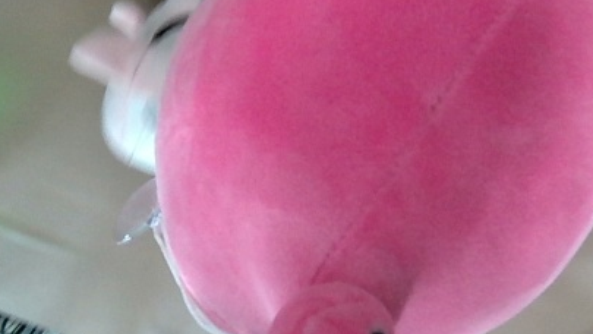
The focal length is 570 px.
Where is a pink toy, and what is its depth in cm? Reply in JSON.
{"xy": [404, 97], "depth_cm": 13.6}
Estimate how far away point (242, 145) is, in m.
0.14
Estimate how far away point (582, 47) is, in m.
0.14
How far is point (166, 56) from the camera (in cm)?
42.0
